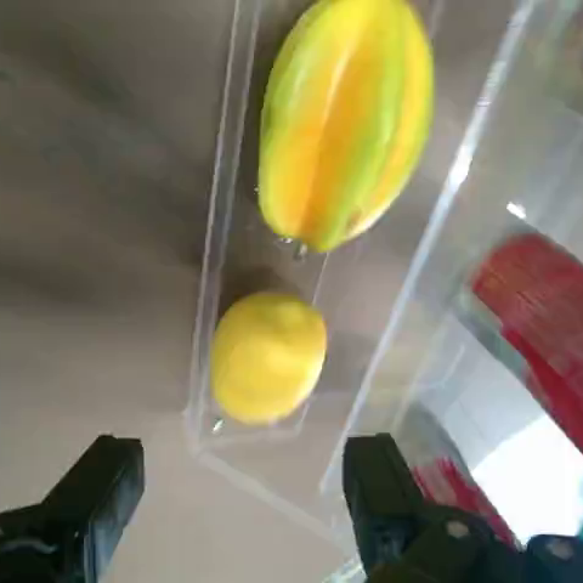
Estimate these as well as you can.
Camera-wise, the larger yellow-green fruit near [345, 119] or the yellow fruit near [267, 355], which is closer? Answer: larger yellow-green fruit
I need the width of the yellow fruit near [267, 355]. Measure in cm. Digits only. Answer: 6.5
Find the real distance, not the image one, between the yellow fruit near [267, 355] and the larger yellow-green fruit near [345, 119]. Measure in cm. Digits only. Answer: 12.5
